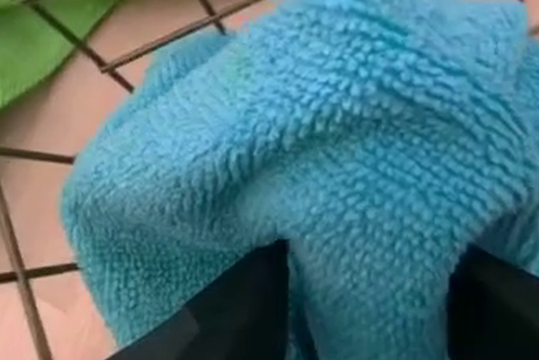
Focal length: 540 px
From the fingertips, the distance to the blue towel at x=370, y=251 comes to 0.021 m.
